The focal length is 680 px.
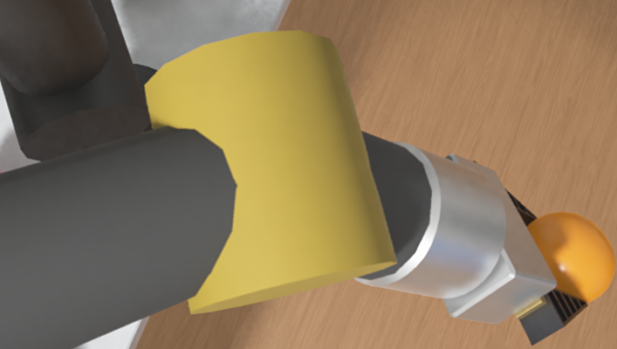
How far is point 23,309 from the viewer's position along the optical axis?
21.2cm

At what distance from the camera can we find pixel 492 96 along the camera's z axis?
154.0 cm

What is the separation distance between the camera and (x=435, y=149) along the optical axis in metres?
1.519

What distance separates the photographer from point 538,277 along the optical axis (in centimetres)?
35.8

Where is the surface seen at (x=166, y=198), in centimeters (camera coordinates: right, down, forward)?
(-5.0, 0.8, 23.8)

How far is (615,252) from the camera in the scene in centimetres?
146.0

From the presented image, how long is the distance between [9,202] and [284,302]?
1.267 meters

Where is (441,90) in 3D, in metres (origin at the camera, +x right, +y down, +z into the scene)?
(0.300, -0.190, 1.547)

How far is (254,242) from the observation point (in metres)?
0.246

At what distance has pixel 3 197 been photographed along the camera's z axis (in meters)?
0.221

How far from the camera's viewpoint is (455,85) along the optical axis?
1548mm

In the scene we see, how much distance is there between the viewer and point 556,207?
58.42 inches

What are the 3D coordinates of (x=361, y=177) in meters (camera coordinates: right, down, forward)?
(0.021, 0.001, 0.271)
